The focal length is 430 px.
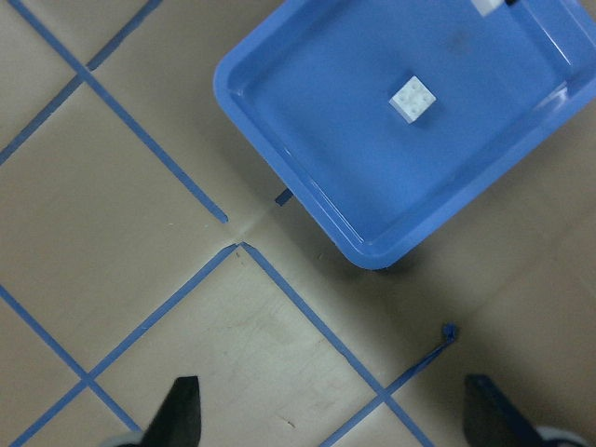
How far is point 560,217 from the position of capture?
465mm

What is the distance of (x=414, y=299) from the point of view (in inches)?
18.86

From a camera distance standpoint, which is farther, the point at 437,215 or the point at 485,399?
the point at 437,215

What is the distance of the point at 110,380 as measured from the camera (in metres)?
0.497

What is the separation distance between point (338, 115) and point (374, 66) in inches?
2.51

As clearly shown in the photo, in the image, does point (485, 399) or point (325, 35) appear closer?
point (485, 399)

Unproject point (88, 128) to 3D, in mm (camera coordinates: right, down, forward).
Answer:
(-238, -104, 478)

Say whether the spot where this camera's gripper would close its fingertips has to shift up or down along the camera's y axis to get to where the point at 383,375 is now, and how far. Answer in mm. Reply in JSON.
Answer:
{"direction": "down", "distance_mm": 115}

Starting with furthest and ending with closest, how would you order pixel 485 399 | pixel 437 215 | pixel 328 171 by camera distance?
pixel 328 171 → pixel 437 215 → pixel 485 399

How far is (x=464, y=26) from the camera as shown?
1.495 ft

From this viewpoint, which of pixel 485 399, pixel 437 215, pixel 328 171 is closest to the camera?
pixel 485 399

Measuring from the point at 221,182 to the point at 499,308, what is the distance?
33.9cm

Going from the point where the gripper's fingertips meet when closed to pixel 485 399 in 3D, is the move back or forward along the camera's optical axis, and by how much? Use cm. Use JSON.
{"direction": "back", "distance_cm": 3.2}

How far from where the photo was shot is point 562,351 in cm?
47.9

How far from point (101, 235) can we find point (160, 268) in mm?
76

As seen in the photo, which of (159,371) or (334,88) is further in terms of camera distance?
(159,371)

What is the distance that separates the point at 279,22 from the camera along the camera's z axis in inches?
16.67

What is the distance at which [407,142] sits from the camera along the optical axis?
46.6cm

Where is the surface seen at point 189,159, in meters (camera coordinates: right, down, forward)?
(-0.125, -0.070, 0.477)

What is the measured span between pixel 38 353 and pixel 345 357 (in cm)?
35.4

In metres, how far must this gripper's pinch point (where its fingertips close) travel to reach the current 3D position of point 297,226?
0.323

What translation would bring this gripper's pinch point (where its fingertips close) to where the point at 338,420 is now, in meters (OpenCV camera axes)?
(0.030, 0.168, 0.333)

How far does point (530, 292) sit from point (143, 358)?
44.1 centimetres

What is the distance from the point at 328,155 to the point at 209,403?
1.027 feet

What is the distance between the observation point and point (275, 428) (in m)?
0.496

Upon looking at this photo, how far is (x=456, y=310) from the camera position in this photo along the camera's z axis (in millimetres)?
479

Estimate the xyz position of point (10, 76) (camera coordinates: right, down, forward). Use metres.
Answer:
(-0.324, -0.162, 0.476)
